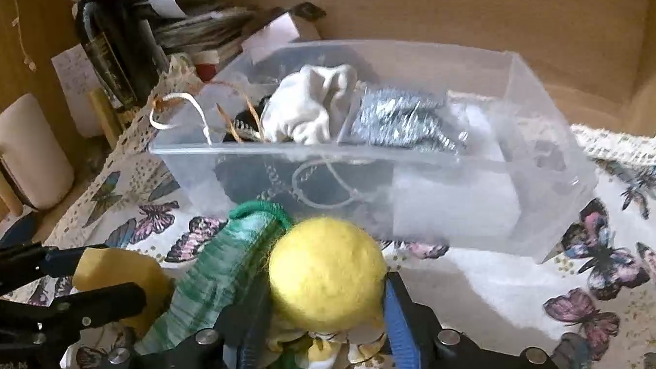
Question: Depth estimate for the white cloth located at (307, 110), please. Roughly is fine.
Answer: That's 7 inches.

Question: How much is the width of the yellow felt ball located at (326, 268)? Roughly is fine.
Answer: I'd estimate 2 inches.

Question: depth of the dark bottle
Roughly is fine.
Answer: It's about 9 inches away.

